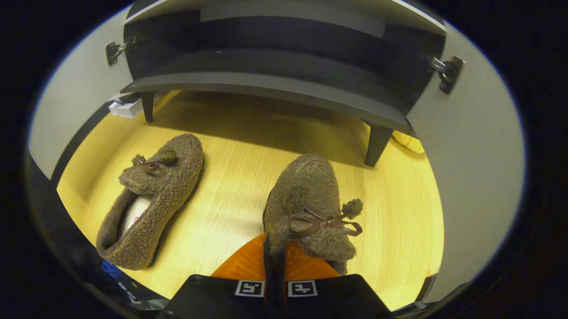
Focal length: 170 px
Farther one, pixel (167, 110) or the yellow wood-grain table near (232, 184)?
Pixel (167, 110).
